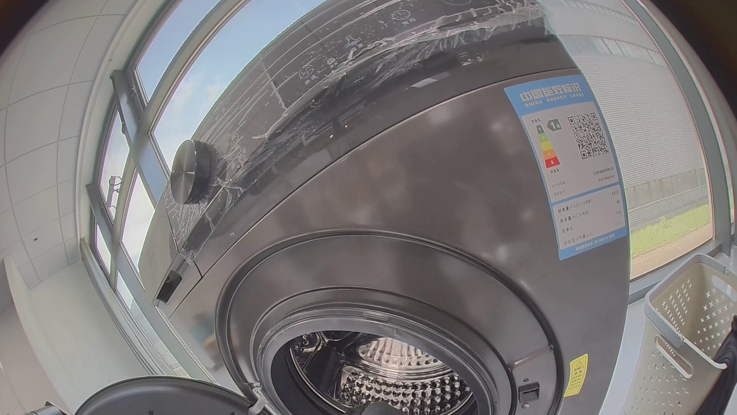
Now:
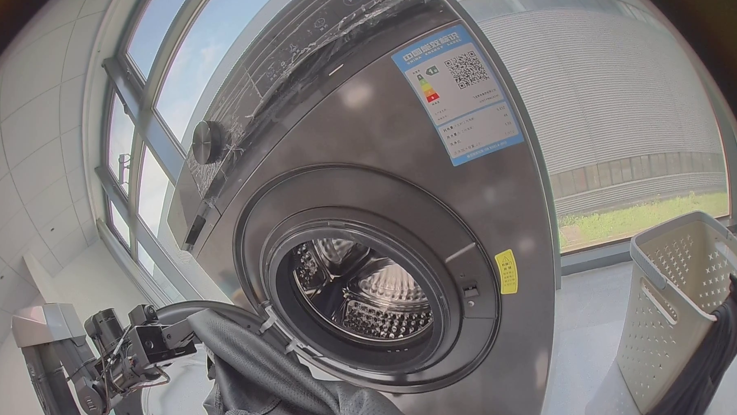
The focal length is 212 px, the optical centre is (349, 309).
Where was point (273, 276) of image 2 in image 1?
[268, 360]
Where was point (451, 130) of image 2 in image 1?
[566, 212]
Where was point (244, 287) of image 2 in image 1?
[227, 364]
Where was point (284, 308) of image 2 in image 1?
[278, 393]
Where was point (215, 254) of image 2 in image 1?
[192, 320]
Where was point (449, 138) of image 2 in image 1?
[562, 222]
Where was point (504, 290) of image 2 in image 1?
[568, 393]
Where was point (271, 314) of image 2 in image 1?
[260, 397]
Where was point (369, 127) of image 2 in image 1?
[456, 184]
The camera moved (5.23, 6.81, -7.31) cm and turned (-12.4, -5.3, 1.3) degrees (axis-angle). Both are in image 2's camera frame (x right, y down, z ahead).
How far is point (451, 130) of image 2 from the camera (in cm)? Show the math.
Same point in image 1: (566, 212)
Lens distortion: too large to triangulate
Estimated depth ≈ 13.3 cm
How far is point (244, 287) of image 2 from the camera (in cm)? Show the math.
Same point in image 1: (227, 364)
Lens distortion: too large to triangulate
Estimated depth ≈ 42.0 cm
